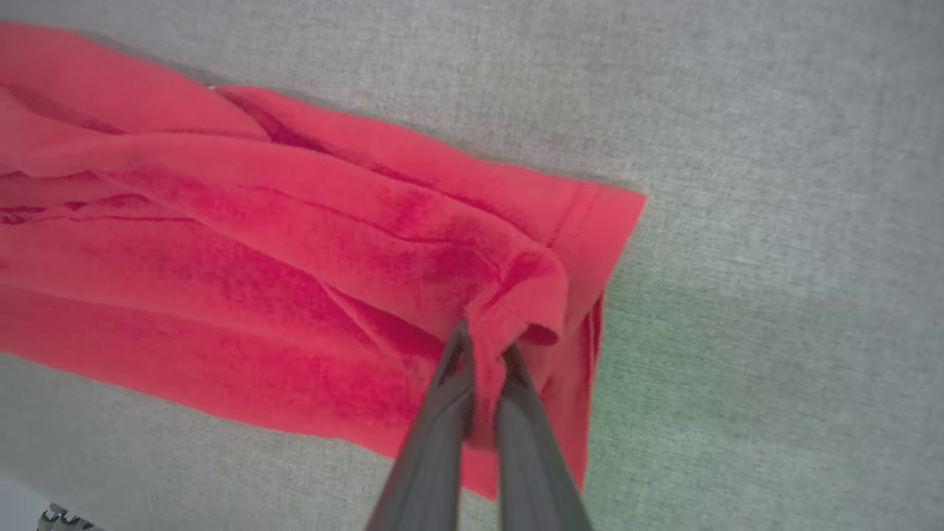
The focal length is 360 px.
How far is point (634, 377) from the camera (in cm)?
11.8
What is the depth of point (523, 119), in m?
0.123
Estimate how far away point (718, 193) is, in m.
0.113
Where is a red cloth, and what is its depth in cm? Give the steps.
Location: (257, 244)
Opposite edges: (243, 421), (331, 111)
Size in pixels = √((331 − 243)² + (421 − 111)²) = 322 px
Physical size ≈ 11.8 cm
Distance = focal length × physical size ÷ size in pixels = 360 × 11.8 ÷ 322 = 13.2 cm
